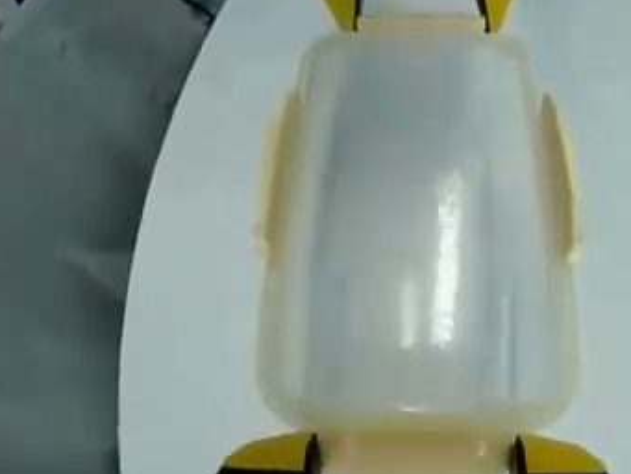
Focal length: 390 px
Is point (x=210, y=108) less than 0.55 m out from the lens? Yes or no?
Yes
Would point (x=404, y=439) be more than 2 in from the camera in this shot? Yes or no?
Yes
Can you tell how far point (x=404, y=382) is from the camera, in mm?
150
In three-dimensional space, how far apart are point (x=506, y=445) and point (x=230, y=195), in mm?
229
